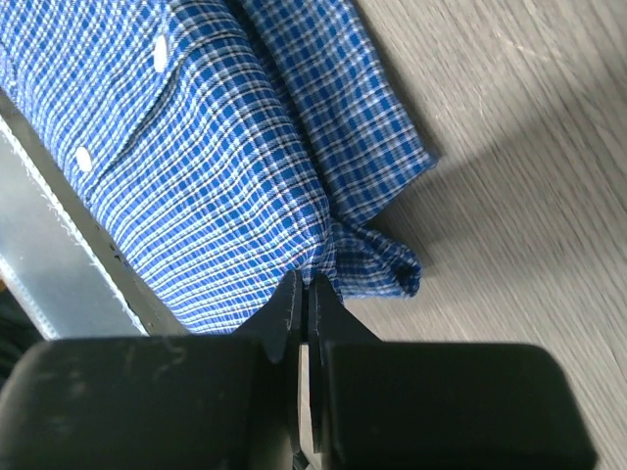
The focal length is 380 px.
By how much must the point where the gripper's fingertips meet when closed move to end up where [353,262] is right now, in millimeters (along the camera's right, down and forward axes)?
(19, -6, 17)

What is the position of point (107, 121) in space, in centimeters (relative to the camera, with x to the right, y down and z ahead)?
(-9.6, -5.2, 17.5)

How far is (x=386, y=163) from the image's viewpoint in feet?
0.50

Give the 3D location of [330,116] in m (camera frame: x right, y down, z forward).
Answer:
(0.006, -0.049, 0.158)

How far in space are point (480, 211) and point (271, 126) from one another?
0.293 ft

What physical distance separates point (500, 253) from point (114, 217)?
188 millimetres

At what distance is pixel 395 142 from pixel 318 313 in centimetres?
8.2

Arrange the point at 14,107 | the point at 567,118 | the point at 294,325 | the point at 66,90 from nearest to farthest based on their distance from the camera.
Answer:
1. the point at 294,325
2. the point at 567,118
3. the point at 66,90
4. the point at 14,107

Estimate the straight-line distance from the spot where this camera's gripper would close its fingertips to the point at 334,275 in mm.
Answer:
13

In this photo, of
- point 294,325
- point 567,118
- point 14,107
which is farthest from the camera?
point 14,107

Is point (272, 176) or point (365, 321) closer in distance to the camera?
point (272, 176)

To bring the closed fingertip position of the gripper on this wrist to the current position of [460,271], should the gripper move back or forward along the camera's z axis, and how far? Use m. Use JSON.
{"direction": "forward", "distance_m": 0.022}

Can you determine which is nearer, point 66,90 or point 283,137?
point 283,137

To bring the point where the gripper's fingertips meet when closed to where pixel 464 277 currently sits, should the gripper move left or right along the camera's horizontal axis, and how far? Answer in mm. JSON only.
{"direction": "right", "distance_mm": 70}

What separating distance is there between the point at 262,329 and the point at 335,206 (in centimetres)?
8.6

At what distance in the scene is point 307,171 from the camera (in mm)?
140

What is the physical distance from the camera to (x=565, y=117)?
12.6 centimetres

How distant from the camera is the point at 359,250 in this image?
0.535 feet

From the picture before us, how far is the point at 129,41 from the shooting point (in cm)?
15.1

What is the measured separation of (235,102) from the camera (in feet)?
0.44

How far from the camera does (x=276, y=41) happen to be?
15.5cm

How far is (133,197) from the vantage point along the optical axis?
184mm

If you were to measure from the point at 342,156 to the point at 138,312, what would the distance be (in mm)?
332

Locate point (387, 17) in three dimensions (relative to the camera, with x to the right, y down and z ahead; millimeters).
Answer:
(27, -82, 143)

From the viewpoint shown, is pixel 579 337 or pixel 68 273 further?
pixel 68 273

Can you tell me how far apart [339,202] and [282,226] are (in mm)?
33

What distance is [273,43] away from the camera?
0.15 metres
